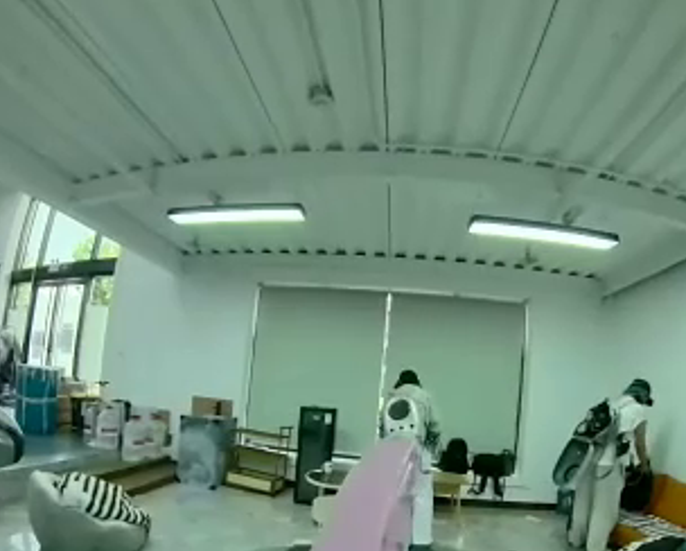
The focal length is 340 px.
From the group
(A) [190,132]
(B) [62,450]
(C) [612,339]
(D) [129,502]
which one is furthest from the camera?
(C) [612,339]

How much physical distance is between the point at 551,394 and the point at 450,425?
1.449 meters

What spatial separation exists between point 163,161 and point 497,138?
2.662 m

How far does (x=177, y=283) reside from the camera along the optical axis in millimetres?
5109

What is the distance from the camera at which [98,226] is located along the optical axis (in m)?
3.519

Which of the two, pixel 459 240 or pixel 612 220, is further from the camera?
pixel 459 240

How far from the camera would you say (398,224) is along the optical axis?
373.9 cm

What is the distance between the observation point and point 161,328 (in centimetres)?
493.6

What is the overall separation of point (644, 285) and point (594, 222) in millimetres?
1304

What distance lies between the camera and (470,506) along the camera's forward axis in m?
3.474

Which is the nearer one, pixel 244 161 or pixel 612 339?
pixel 244 161

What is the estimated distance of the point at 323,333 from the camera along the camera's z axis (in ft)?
15.277

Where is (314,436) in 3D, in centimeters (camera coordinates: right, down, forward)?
(-33.0, 176.0, 346.6)

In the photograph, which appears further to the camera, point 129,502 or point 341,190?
point 341,190

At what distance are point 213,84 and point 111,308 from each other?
15.135 ft

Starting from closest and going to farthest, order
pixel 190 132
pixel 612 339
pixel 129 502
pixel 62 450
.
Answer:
pixel 129 502
pixel 190 132
pixel 62 450
pixel 612 339

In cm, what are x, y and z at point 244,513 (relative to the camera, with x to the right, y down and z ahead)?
(-105.5, 235.9, 284.2)

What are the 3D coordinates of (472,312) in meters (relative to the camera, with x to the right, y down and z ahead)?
(1.762, 0.453, 4.480)

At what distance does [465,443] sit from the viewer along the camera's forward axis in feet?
13.057

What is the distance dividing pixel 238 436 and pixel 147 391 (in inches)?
68.24

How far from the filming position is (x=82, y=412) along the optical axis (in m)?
4.089

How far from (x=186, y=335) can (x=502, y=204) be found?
4.444 m

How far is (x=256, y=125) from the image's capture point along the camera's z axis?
250.3 centimetres
